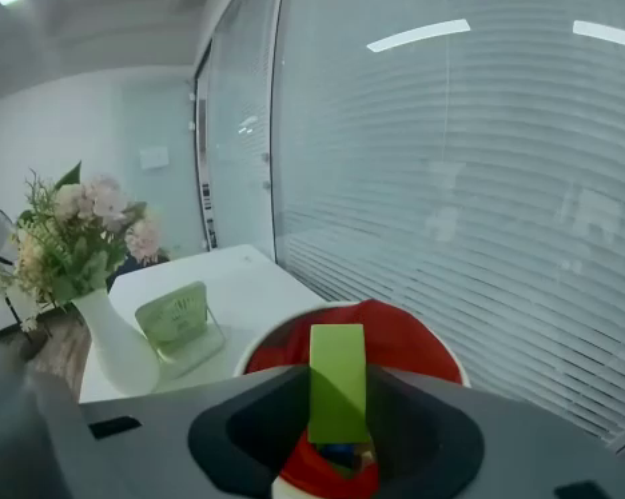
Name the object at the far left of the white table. A white vase of flowers
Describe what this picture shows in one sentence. A gripper holds a light-green rectangular block above a round, red-lined container, with a vase of flowers and a small green stand-up object on a white table beside a glass wall with blinds.
between pixel (155, 219) and the small pale-green stand-up card seen at (179, 314) which is further from camera
Answer in a sentence. In terms of distance to the camera, between pixel (155, 219) and the small pale-green stand-up card seen at (179, 314) the larger belongs to pixel (155, 219).
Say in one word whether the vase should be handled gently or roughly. Gently
